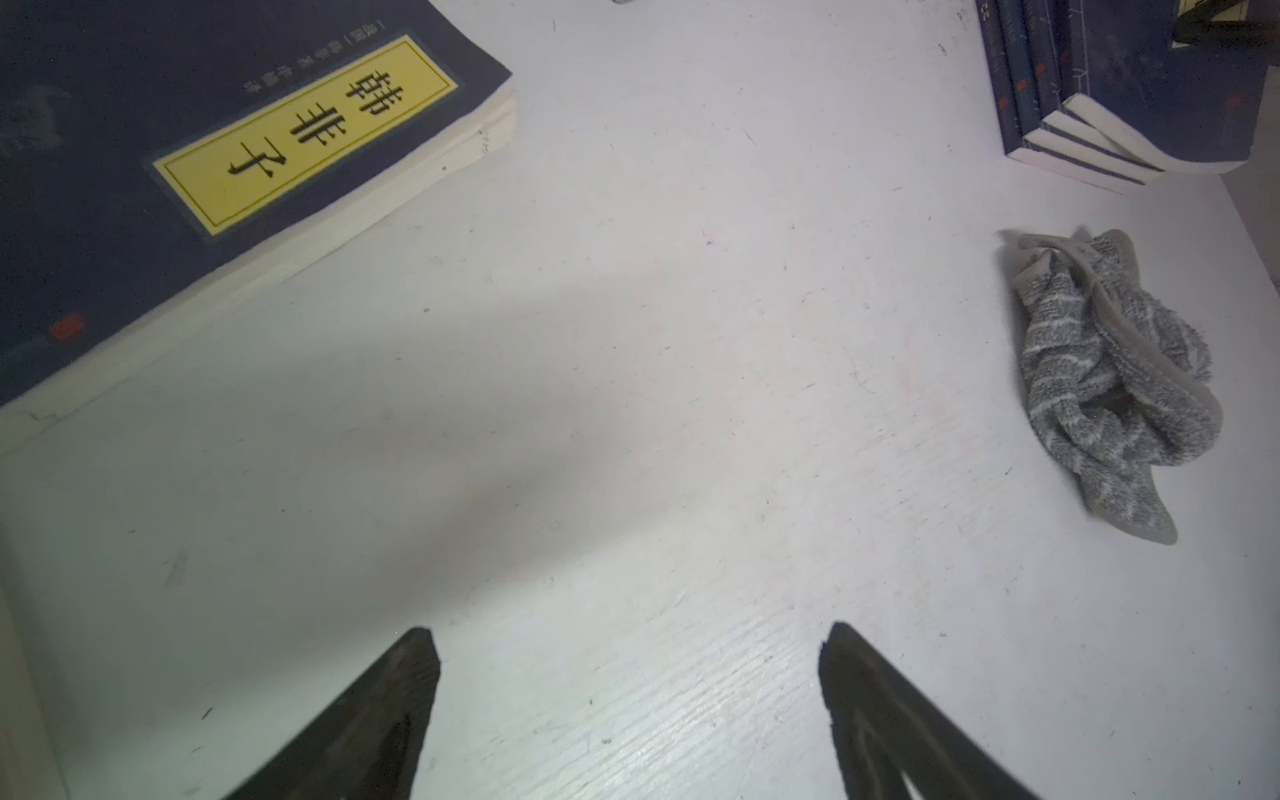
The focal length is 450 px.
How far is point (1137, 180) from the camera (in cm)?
33.2
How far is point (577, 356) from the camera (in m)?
0.181
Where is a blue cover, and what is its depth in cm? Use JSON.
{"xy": [122, 76], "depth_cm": 14.1}
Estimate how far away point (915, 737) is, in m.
0.066
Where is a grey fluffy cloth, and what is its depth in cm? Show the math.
Location: (1122, 407)
Endpoints: (1099, 236), (1142, 537)
Size in the image = √((1142 - 1099)² + (537 - 236)²) = 304 px
Actual size ≈ 17.9 cm
Depth = focal length · actual size / size in the image = 450 · 17.9 / 304 = 26.5 cm
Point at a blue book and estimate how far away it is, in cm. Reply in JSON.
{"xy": [207, 131], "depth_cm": 14.3}
